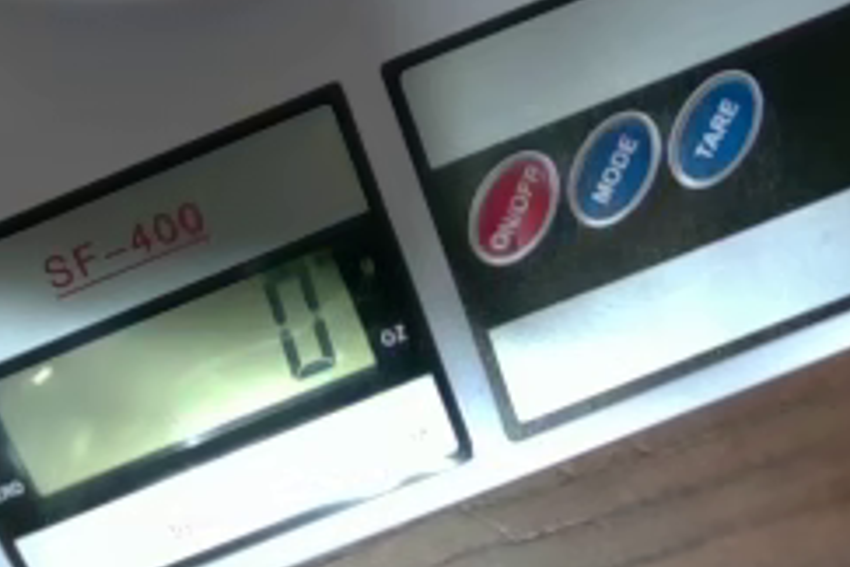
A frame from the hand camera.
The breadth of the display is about 1.8 centimetres.
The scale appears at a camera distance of 15.2 centimetres.
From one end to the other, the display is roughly 5.2 centimetres.
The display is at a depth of 15.7 centimetres.
